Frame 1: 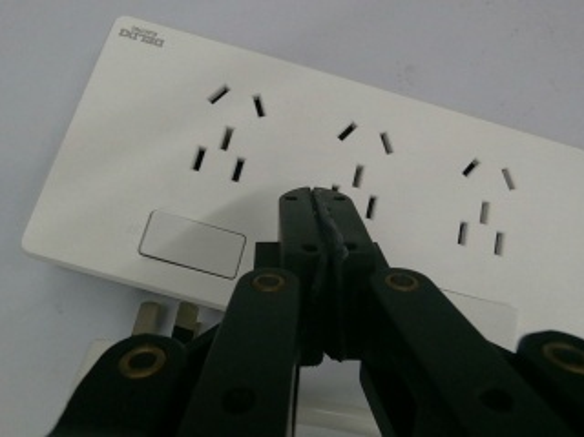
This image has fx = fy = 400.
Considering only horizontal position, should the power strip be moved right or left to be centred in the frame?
Left
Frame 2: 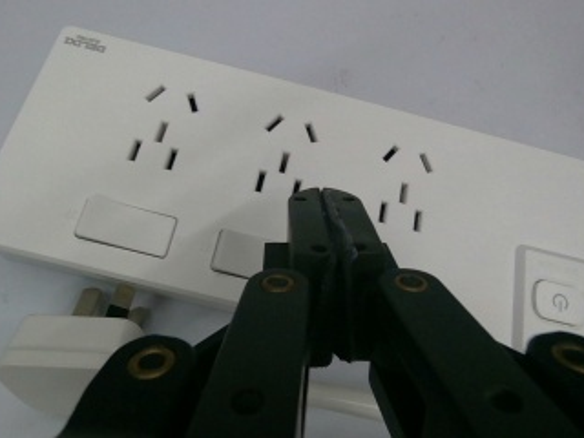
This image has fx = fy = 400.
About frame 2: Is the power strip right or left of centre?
Left
